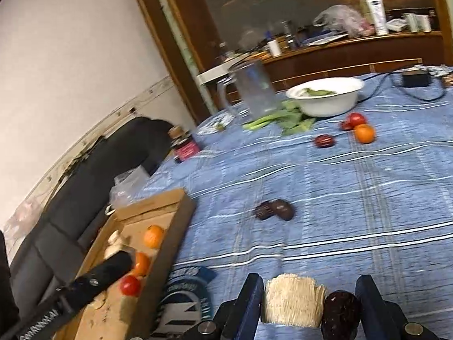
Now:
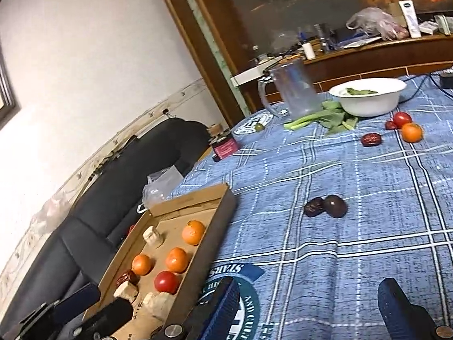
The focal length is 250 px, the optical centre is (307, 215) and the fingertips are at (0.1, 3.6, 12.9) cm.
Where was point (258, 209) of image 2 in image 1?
[213, 212]
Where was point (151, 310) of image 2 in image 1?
[118, 313]
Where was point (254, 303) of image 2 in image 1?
[209, 304]
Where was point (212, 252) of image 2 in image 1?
[172, 255]
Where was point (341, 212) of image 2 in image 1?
[288, 215]
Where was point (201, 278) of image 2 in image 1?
[161, 281]
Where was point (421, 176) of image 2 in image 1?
[369, 178]
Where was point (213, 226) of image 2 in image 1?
[172, 230]
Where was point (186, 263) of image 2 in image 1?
[147, 267]
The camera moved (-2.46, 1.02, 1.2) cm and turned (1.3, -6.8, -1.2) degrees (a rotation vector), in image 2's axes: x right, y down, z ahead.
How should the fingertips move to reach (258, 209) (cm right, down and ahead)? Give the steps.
Same point in image 1: (213, 212)
Lens distortion: too large to triangulate
Depth: about 34.6 cm
Right of the camera = (x - centre x) * depth / focal length = (258 - 307) * 34.6 / 250 = -6.8 cm
Down from the camera = (y - centre y) * depth / focal length = (209 - 215) * 34.6 / 250 = -0.8 cm
From the fingertips = (right, down, depth) - fingertips = (-6.8, -0.8, 34.6) - (0.1, 3.6, 12.9) = (-6.9, -4.4, 21.7) cm
Between the fingers? no
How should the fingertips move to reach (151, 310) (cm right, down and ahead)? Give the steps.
Same point in image 1: (118, 313)
Lens distortion: too large to triangulate
Depth: about 22.6 cm
Right of the camera: about -17.5 cm
Down from the camera: about 10.7 cm
From the fingertips = (right, down, depth) - fingertips = (-17.5, 10.7, 22.6) - (0.1, 3.6, 12.9) = (-17.6, 7.1, 9.7) cm
Between the fingers? no
